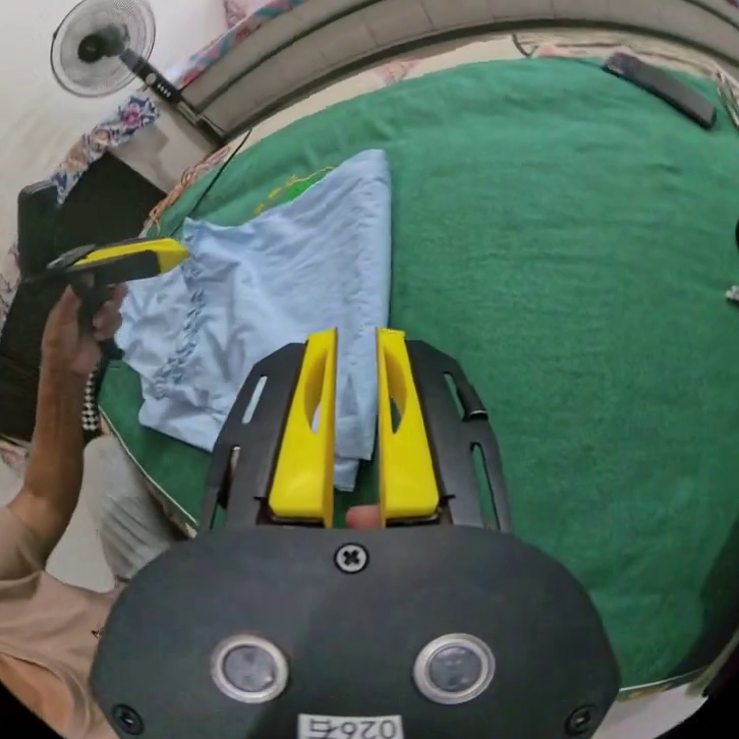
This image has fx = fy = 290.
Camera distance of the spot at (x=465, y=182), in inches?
10.2 in
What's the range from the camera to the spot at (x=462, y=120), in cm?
28.8 cm
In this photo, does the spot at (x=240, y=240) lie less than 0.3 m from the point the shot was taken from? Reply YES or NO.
NO
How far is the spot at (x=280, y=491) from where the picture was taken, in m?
0.065 m
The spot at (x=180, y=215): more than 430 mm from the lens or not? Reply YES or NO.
YES
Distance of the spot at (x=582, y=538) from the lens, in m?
0.141 m
